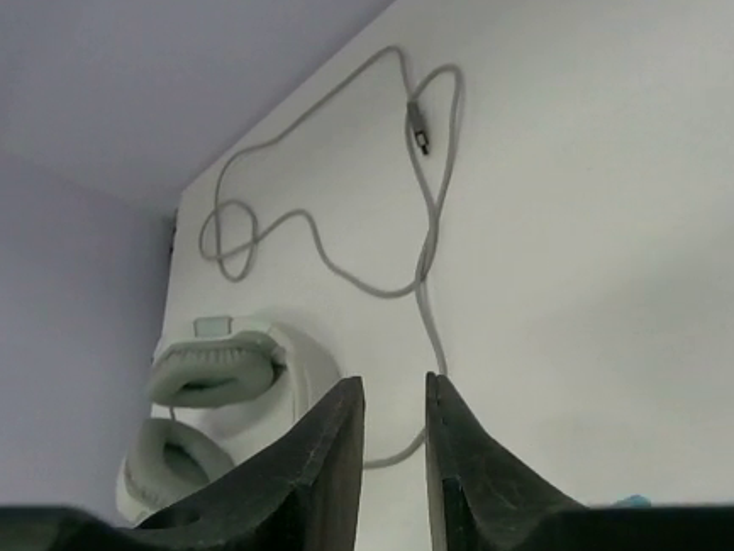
Prompt: What's the depth to the spot at (311,490)? Use a full sentence.
Response: The spot at (311,490) has a depth from the camera of 3.7 inches.

Prompt: Let me check the distance from the spot at (205,265) to the spot at (311,490). Use a full sentence.
Response: The distance from the spot at (205,265) to the spot at (311,490) is 26.4 inches.

Prompt: I'd like the distance from the camera to the spot at (436,348). Use a full sentence.
Response: In this image, the depth of the spot at (436,348) is roughly 16.6 inches.

Prompt: The spot at (465,217) and the spot at (633,233): which is further from the camera? Use a full sentence.
Response: Of the spot at (465,217) and the spot at (633,233), the one farther from the camera is the spot at (465,217).

